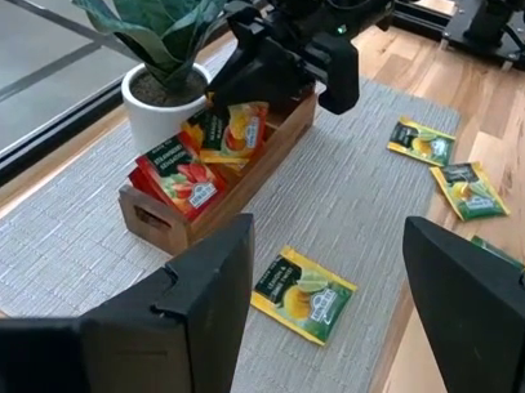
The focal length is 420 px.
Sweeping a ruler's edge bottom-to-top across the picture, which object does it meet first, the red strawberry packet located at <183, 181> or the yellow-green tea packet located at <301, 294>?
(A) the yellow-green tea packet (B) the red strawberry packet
A
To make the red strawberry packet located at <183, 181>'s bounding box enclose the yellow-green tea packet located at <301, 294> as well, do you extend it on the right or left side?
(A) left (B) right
B
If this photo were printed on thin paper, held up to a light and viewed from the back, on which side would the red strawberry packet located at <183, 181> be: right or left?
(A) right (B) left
A
